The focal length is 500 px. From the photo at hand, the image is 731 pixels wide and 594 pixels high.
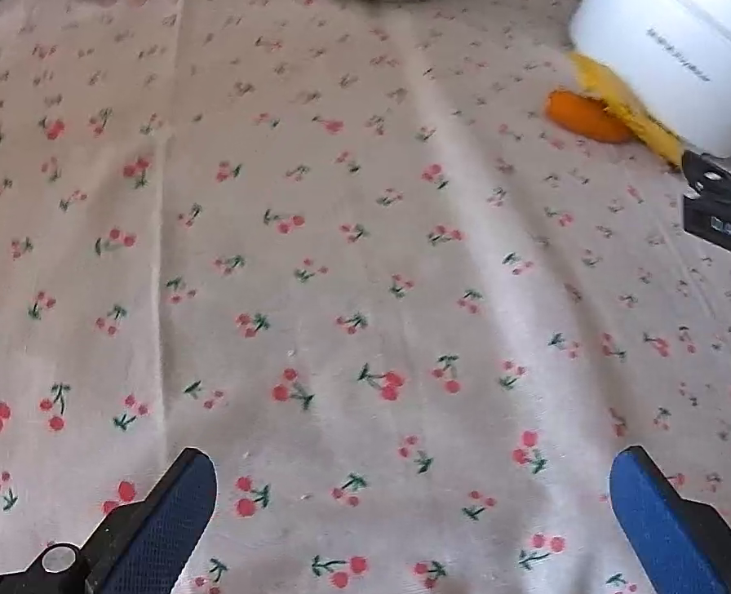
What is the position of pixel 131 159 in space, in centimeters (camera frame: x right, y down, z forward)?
(-11.4, -6.7, 21.9)

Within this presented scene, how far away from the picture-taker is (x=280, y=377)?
0.183 metres

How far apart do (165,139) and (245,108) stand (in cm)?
4.9

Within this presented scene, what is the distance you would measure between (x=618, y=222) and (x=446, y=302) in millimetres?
137

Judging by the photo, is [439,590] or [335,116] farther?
[335,116]

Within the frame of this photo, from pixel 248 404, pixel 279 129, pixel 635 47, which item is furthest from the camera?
pixel 635 47

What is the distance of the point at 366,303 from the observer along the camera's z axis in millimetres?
210

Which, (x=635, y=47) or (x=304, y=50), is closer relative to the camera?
(x=304, y=50)

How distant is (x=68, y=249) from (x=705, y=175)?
30.6 cm

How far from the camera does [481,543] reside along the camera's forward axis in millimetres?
164

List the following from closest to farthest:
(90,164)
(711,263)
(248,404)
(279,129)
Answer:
(248,404)
(90,164)
(279,129)
(711,263)

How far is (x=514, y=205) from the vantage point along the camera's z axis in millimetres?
247

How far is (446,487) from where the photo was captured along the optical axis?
17.4 cm

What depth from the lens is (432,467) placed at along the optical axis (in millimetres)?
178

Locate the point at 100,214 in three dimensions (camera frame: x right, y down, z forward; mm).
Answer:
(-118, -37, 200)

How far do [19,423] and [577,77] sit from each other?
0.446 meters

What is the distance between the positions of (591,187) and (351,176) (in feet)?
0.502

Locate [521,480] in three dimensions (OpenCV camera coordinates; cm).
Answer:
(6.0, 7.2, 18.1)

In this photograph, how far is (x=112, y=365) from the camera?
168 mm

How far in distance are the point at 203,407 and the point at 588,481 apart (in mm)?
148

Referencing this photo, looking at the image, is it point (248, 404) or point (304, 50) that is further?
point (304, 50)

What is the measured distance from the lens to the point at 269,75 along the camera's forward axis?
27.6 centimetres

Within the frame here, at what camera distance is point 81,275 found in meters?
0.183
